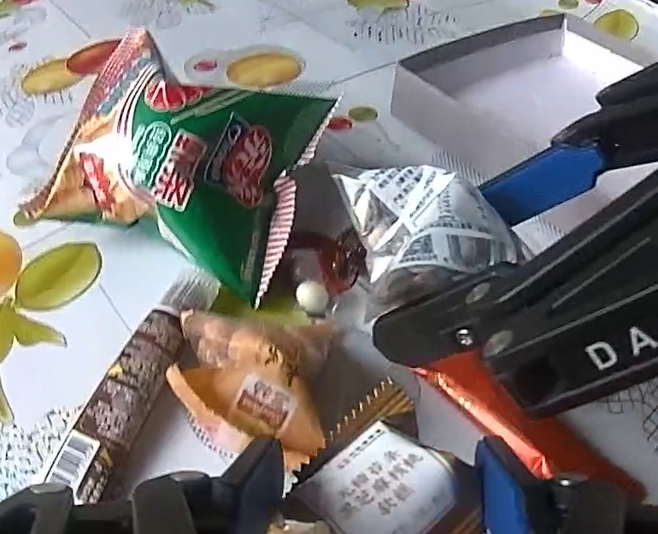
Q1. What's the range from the camera to the spot at pixel [84, 366]? Round it. Answer in a sentence.
A1. In camera coordinates, the spot at pixel [84, 366] has a depth of 10 inches.

Q2. Say the depth of the spot at pixel [112, 316]. Round it. Answer in a sentence.
A2. From the look of it, the spot at pixel [112, 316] is 11 inches from the camera.

Q3. What's the distance between the spot at pixel [421, 190] and the spot at pixel [136, 176]? Round it. Answer in a sentence.
A3. The distance from the spot at pixel [421, 190] to the spot at pixel [136, 176] is 5 inches.

Q4. Tell me the distance from the viewpoint to the spot at pixel [307, 516]. Round it. Answer in a sentence.
A4. In camera coordinates, the spot at pixel [307, 516] has a depth of 5 inches.

Q5. What distance is the spot at pixel [575, 443] from the camera at? Round it. Answer in a sentence.
A5. The estimated depth of the spot at pixel [575, 443] from the camera is 9 inches.

